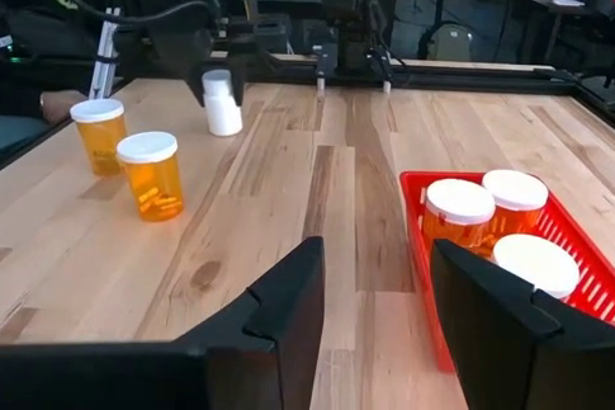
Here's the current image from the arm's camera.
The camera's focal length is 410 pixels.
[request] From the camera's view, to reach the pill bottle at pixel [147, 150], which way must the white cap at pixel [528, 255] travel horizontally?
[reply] left
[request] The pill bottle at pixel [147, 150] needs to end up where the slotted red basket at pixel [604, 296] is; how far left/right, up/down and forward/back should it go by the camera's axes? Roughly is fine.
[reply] right: 31 cm / down: 9 cm / back: 9 cm
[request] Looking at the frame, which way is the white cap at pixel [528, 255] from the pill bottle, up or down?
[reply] down
